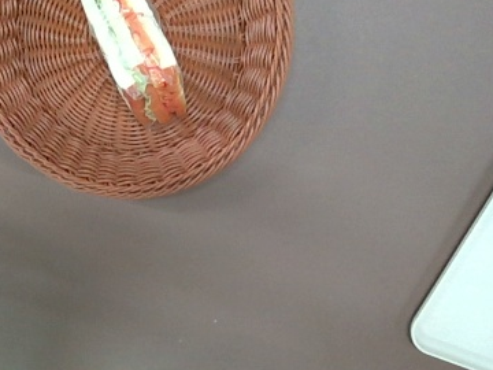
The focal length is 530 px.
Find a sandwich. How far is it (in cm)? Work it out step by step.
Location: (134, 47)
Endpoints: (104, 56), (159, 29)
Apparent size = sqrt((159 - 104)**2 + (56 - 29)**2) = 61 px
Real size ~ 4.8 cm
Distance = focal length * real size / apparent size = 530 * 4.8 / 61 = 41.7 cm
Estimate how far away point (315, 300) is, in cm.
60.1
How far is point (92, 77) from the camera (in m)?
0.519
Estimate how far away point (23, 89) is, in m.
0.520
